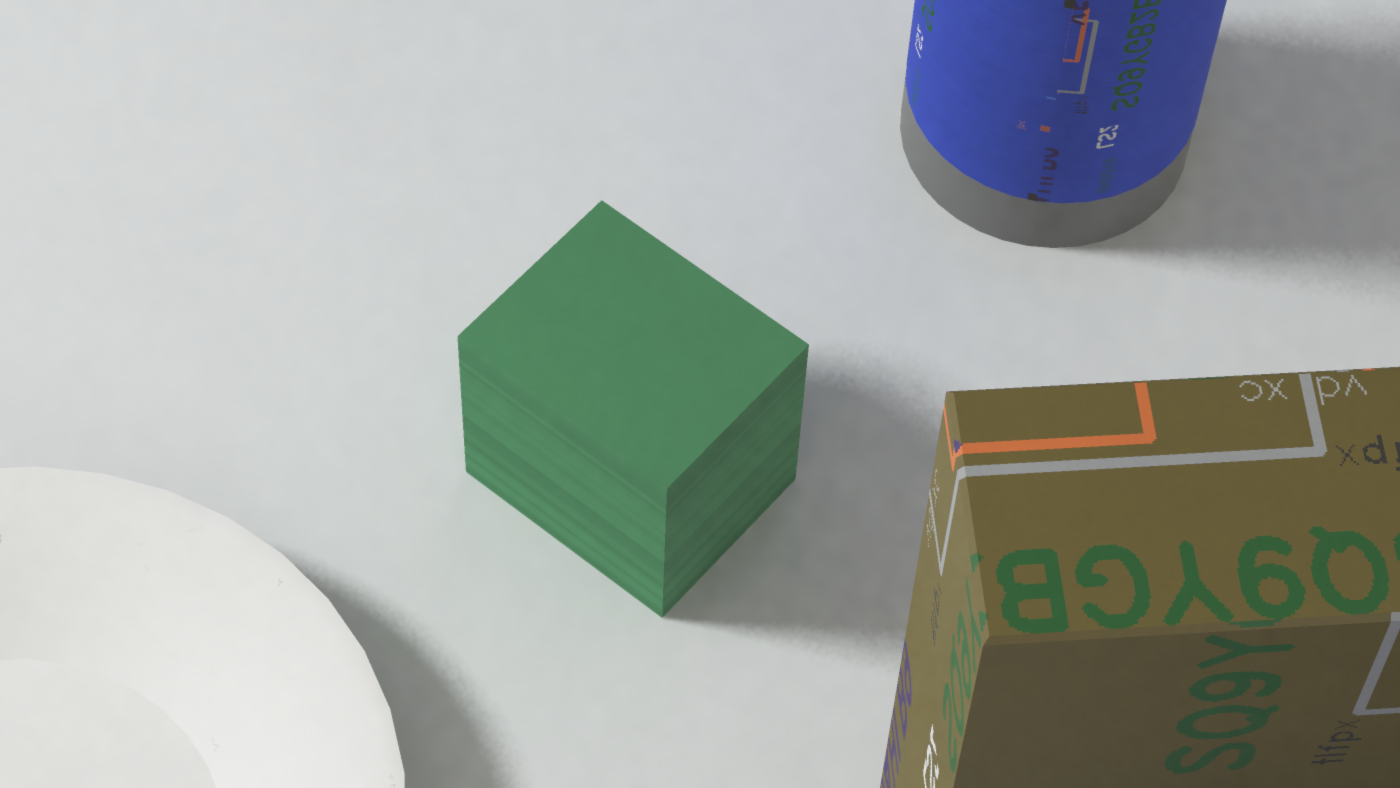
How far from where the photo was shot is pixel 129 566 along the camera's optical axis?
0.59 m

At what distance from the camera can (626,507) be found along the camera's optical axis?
57.6 centimetres

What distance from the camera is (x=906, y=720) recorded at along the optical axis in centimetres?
47.3

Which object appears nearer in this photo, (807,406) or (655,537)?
(655,537)

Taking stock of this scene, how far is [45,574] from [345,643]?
58mm

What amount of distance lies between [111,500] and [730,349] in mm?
114

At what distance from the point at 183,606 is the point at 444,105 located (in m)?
0.13

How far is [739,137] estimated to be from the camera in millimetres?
657

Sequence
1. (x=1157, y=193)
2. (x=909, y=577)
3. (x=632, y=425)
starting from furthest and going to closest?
(x=1157, y=193) > (x=909, y=577) > (x=632, y=425)

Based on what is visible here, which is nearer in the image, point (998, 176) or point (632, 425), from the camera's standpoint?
point (632, 425)

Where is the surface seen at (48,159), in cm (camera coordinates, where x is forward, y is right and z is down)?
(65.0, -12.9, -4.6)

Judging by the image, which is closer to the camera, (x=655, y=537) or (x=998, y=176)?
(x=655, y=537)

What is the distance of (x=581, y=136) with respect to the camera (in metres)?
0.66

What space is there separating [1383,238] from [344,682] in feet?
0.74

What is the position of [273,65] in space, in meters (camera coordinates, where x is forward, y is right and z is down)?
(0.664, -0.086, -0.066)

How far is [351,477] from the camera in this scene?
0.61 metres

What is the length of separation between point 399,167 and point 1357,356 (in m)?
0.19

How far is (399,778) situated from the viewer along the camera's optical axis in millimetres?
559

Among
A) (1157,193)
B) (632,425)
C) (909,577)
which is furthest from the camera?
(1157,193)

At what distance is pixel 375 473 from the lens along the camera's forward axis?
2.011 ft

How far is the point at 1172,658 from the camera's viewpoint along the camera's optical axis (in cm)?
40.2

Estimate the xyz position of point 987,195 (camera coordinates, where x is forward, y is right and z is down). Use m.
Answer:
(0.636, 0.056, -0.038)

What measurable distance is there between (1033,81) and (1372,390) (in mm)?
197
